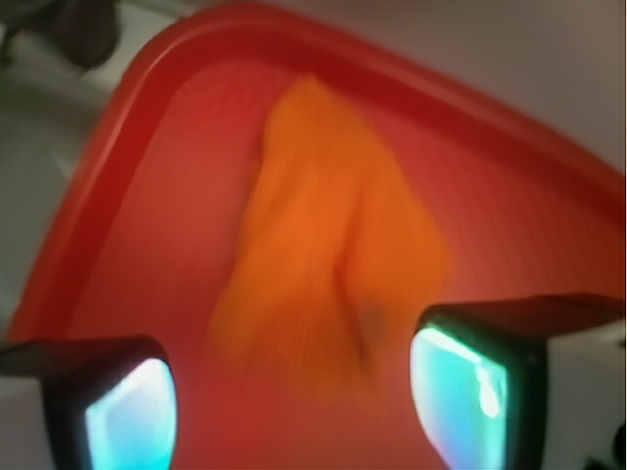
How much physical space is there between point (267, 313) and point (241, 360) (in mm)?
23

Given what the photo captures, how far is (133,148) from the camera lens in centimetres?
13.3

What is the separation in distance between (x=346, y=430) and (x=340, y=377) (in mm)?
23

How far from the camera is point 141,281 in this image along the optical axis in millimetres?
135

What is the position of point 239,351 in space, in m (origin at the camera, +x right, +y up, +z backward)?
(-0.024, -0.046, -0.134)

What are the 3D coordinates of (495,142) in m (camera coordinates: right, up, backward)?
(0.088, 0.043, -0.140)

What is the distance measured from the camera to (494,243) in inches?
5.45

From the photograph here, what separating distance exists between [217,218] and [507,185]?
12.9 cm

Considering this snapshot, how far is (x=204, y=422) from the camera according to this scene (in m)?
0.132

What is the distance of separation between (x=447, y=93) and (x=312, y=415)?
0.485ft

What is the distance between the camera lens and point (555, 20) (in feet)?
0.480

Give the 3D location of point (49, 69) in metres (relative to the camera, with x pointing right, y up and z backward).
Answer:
(-0.119, 0.082, -0.142)

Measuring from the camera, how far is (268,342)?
0.442 ft

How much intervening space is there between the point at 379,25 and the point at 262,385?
6.60 inches

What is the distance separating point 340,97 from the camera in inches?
5.57

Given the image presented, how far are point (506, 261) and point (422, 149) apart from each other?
62 mm

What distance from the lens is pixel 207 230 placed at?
137 millimetres

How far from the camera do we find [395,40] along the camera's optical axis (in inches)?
5.62
